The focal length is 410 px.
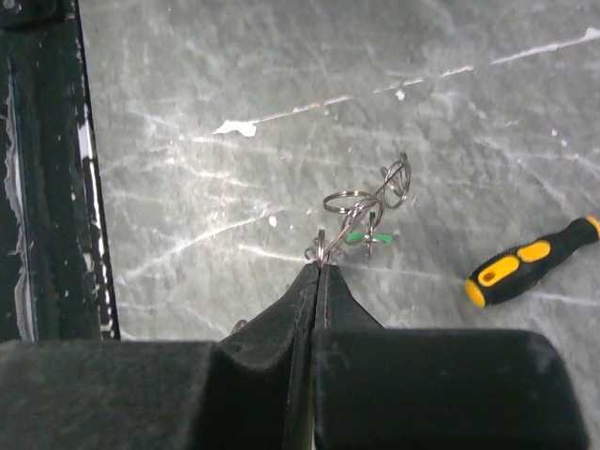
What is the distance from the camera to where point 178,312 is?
1.048ft

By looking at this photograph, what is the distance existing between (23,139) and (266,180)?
214mm

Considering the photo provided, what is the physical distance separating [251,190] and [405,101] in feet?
0.46

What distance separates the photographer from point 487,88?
1.010 ft

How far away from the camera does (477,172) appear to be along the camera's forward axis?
0.981 ft

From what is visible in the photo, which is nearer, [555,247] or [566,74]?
[555,247]

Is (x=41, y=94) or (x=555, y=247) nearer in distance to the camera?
(x=555, y=247)

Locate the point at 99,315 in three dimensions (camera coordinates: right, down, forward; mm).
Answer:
(-154, 70, 329)

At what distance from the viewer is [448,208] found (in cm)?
29.8

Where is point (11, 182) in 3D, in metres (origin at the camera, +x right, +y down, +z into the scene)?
(-0.237, -0.035, 0.356)

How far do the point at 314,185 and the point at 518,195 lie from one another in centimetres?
15.5

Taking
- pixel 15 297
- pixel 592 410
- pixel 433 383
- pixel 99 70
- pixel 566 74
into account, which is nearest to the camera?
pixel 433 383

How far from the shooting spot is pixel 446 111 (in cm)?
31.0

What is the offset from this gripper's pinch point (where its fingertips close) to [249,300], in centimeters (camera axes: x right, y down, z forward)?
(-4.6, 3.9, 16.3)

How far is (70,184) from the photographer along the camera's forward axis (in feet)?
1.15

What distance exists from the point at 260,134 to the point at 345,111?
71 mm

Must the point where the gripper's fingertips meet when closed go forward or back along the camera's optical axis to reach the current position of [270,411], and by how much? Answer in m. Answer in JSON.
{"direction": "back", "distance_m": 0.095}

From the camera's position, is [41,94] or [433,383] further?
[41,94]

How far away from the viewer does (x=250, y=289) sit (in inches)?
12.33

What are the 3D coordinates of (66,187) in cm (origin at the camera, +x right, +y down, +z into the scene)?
(-19.1, -3.1, 35.2)

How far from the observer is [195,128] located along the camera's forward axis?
0.34m

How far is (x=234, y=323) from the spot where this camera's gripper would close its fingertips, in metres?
0.18

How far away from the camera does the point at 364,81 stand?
0.33 metres

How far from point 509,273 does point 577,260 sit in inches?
2.63

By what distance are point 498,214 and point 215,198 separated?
0.22m

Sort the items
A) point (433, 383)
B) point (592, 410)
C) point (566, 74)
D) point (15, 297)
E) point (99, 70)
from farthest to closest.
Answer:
point (99, 70) > point (15, 297) > point (566, 74) > point (592, 410) > point (433, 383)

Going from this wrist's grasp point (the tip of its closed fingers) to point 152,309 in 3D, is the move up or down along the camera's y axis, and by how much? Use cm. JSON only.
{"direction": "down", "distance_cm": 4.7}
